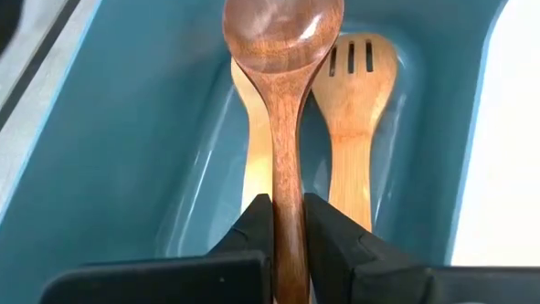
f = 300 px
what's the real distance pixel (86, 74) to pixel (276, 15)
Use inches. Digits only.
3.8
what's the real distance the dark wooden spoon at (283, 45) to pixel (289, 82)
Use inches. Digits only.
0.7
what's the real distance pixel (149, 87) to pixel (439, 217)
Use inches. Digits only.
6.9
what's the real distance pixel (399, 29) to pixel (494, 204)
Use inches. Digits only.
5.5
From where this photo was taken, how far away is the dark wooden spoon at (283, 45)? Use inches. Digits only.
5.0
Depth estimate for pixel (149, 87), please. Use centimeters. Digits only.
18.2
